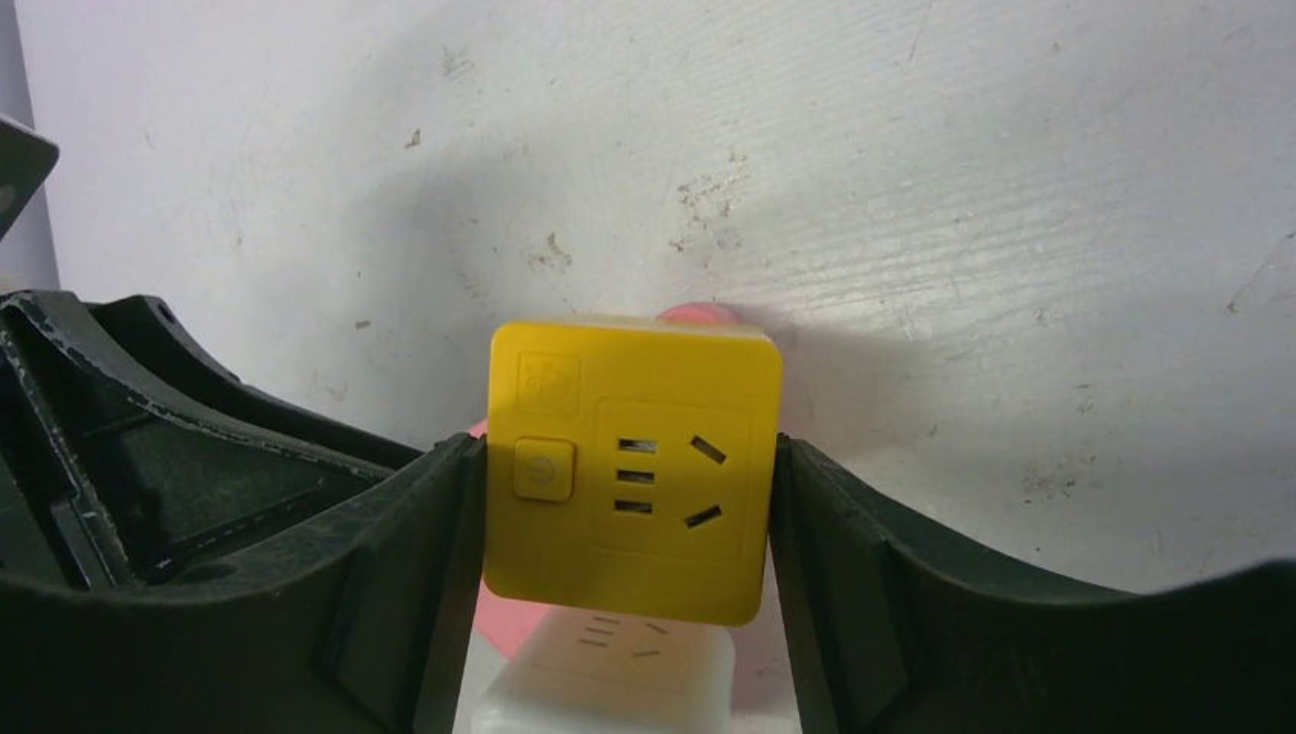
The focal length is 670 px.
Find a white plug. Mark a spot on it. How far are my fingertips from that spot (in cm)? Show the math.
Where the fingertips would meet: at (629, 447), depth ≈ 14.9 cm
White plug: at (609, 673), depth ≈ 16.0 cm
Forward = object depth - fingertip depth = 16.0 - 14.9 = 1.1 cm
Right of the fingertips ≈ -0.5 cm
Down from the fingertips ≈ 5.6 cm
Distance = √(forward² + right² + down²) = √(1.1² + (-0.5)² + 5.6²) = 5.7 cm
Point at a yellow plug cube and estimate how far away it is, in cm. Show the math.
Pixel: (631, 416)
Edge pixels: (616, 611), (640, 320)
Span in pixels = √((640 - 616)² + (611 - 320)²) = 292 px
Real span ≈ 5.8 cm
Distance from the camera = focal length · real span / span in pixels = 670 · 5.8 / 292 = 13.3 cm
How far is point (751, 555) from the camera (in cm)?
12.8
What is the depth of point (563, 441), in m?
0.133
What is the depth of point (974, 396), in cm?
17.9
